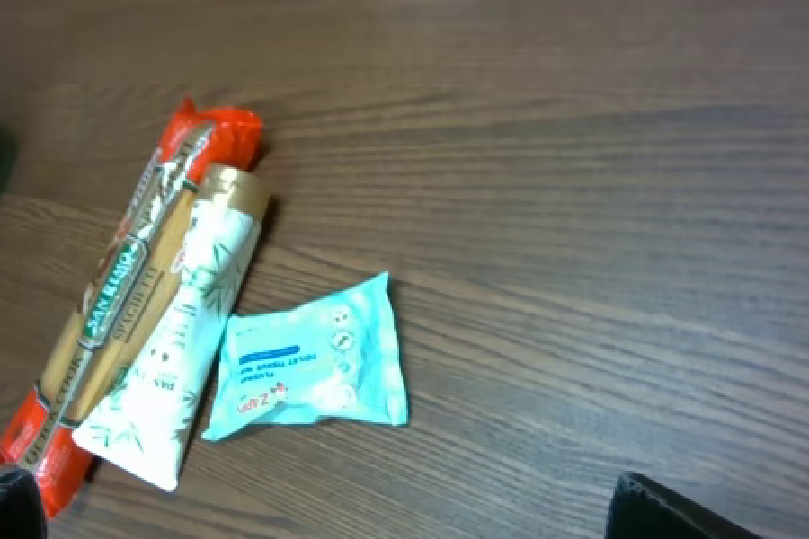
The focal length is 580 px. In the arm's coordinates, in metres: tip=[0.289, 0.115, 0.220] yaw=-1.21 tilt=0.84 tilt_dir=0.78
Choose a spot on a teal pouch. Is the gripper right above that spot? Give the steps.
Teal pouch: at (310, 356)
Going straight down, the gripper lands at: (509, 490)
Error right in the image ≈ -0.102 m
Error up in the image ≈ 0.073 m
Image right, in the arm's axes = (cos(yaw), sin(yaw)) = (cos(-1.21), sin(-1.21)) = (0.353, -0.936)
Image up, in the arm's axes = (-sin(yaw), cos(yaw)) = (0.936, 0.353)
Move = error right × image right + error up × image up = -0.102 × (0.353, -0.936) + 0.073 × (0.936, 0.353) = (0.032, 0.121) m
New position = tip + move = (0.289, 0.115) + (0.032, 0.121) = (0.321, 0.236) m
Length of the move = √(0.032² + 0.121²) = 0.125 m
Lined up (within 0.02 m)? 0.125 ≥ 0.02, so no
